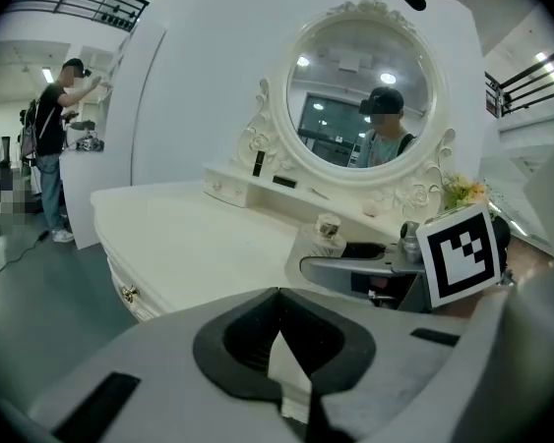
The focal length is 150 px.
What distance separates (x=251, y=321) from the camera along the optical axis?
0.07 meters

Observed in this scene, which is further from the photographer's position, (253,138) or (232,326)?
(253,138)

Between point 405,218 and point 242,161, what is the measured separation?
53.3 centimetres

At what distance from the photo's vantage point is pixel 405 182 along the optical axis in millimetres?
303

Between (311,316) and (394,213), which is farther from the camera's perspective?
(394,213)

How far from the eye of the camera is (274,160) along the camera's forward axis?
449 mm

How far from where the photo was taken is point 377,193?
1.131 ft

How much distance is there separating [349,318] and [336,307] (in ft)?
0.04

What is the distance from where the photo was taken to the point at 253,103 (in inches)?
16.80

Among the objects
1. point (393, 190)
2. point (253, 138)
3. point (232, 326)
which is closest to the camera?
point (232, 326)

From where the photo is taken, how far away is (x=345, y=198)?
384mm

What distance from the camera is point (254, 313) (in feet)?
0.25

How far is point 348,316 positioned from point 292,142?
0.45m

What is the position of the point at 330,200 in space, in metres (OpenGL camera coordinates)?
(0.143, 0.055, -0.382)

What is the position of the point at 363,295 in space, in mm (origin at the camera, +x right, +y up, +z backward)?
(68, -59, -102)

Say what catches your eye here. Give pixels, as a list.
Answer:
- bottle (329,238)
- oval mirror (364,93)

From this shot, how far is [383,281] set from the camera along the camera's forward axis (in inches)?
3.60

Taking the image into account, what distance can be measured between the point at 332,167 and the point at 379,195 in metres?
0.15
